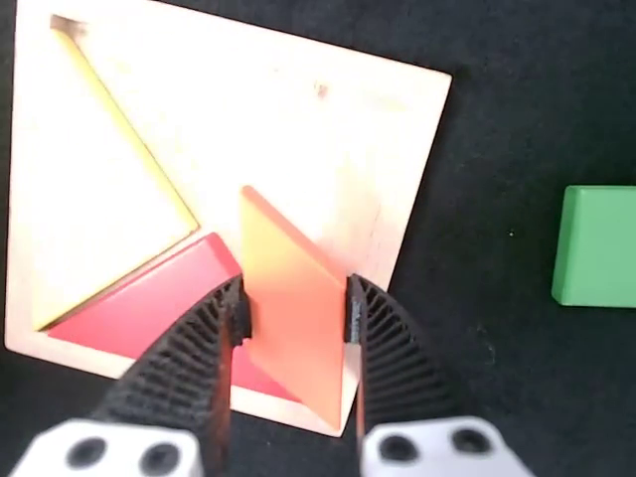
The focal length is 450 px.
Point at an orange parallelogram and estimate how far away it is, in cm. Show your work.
Position in the image: (294, 297)
Endpoints: (250, 308), (345, 307)
Size in pixels = √((345 − 250)² + (308 − 307)²) = 95 px
Real size ≈ 2.8 cm
Depth = focal length × real size / size in pixels = 450 × 2.8 / 95 = 13.3 cm
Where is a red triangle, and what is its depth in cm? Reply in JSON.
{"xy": [150, 297], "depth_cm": 15.1}
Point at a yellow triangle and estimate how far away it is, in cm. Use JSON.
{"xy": [89, 190], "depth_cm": 14.4}
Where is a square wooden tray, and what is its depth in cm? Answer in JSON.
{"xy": [298, 110], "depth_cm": 13.3}
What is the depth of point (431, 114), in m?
0.127
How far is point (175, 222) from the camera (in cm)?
14.4
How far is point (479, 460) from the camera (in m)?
0.073
